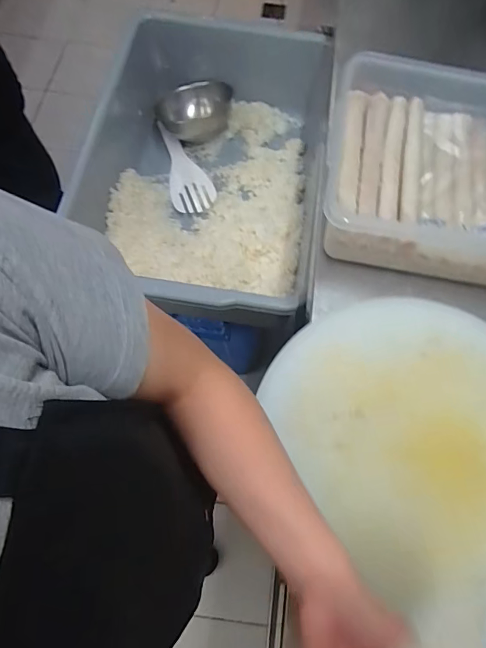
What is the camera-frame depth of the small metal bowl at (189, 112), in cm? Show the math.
Opposite edges: (154, 110), (230, 110)
Real size across the view ~ 16.3 cm
Size in the image = 230 - 154 = 76 px
Focal length ~ 420 px
Distance = focal length * real size / size in the image = 420 * 16.3 / 76 = 90.1 cm
